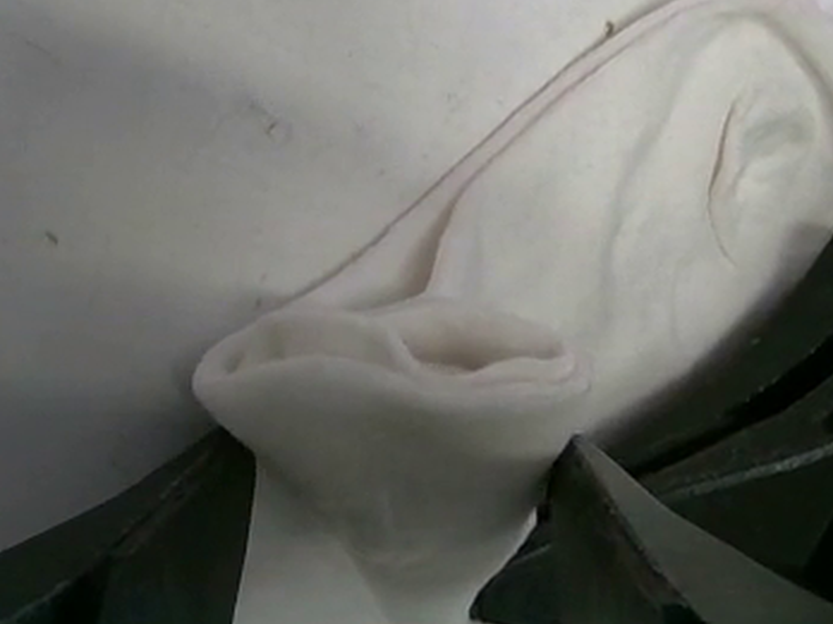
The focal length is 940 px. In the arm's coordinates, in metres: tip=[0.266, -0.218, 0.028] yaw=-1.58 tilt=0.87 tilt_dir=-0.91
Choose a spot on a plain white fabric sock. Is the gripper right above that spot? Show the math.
Plain white fabric sock: pixel (673, 178)
Going straight down, the gripper lands at: (397, 451)
Gap right in the image ≈ 0.094 m
Gap up in the image ≈ 0.028 m
Image right, in the arm's axes = (cos(yaw), sin(yaw)) = (cos(-1.58), sin(-1.58)) = (-0.009, -1.000)
Image up, in the arm's axes = (-sin(yaw), cos(yaw)) = (1.000, -0.009)
Move = gap right * image right + gap up * image up = 0.094 * (-0.009, -1.000) + 0.028 * (1.000, -0.009) = (0.027, -0.094) m
Target = tip + move = (0.266, -0.218) + (0.027, -0.094) = (0.293, -0.312) m
Distance to move = sqrt(0.027^2 + (-0.094)^2) = 0.098 m
Lined up (within 0.02 m)? 0.098 >= 0.02, so no
